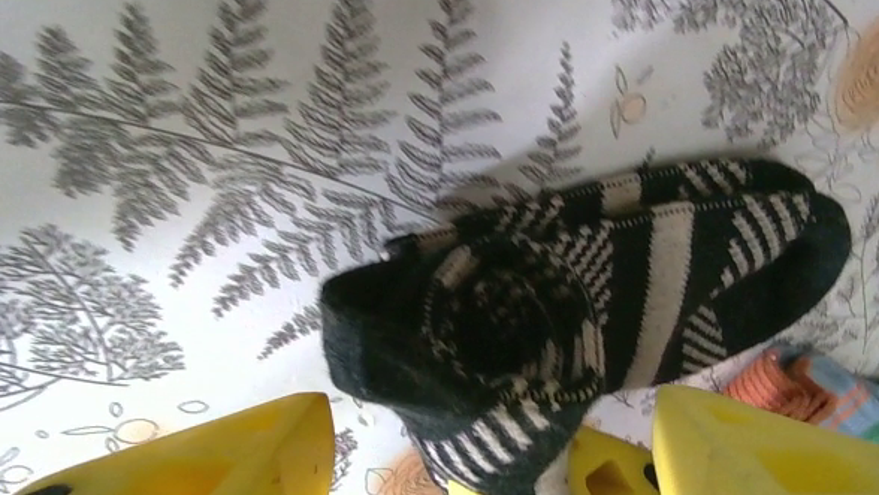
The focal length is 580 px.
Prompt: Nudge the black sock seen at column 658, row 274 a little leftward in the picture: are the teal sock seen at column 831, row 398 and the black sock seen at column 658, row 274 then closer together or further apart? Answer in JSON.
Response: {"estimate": "further apart"}

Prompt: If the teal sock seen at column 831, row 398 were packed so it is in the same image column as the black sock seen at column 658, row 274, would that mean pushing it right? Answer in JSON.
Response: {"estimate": "no"}

